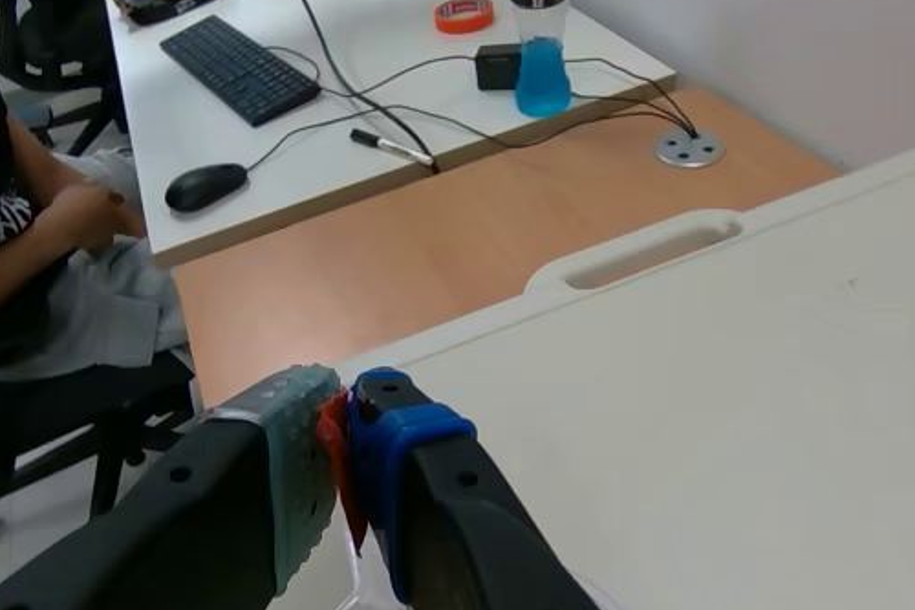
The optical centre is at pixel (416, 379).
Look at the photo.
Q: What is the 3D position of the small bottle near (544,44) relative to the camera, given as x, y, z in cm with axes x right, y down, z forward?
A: [15.0, -38.8, 82.9]
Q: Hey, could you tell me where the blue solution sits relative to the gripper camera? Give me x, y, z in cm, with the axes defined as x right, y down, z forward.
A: [15.5, -34.8, 85.8]
